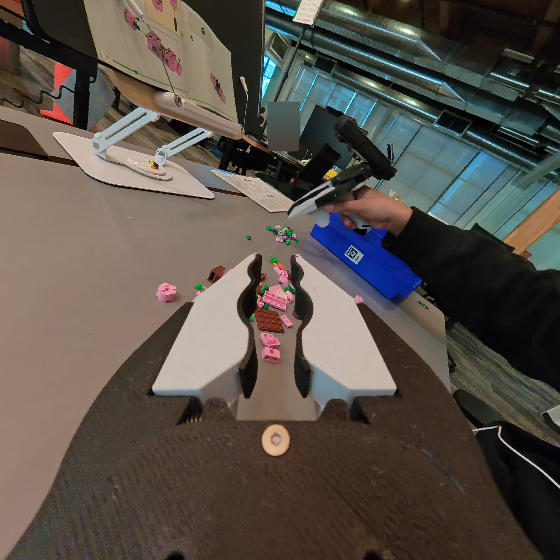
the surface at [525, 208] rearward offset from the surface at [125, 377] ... 4.91 meters.
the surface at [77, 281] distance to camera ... 0.19 meters.
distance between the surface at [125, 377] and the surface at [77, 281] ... 0.18 meters.
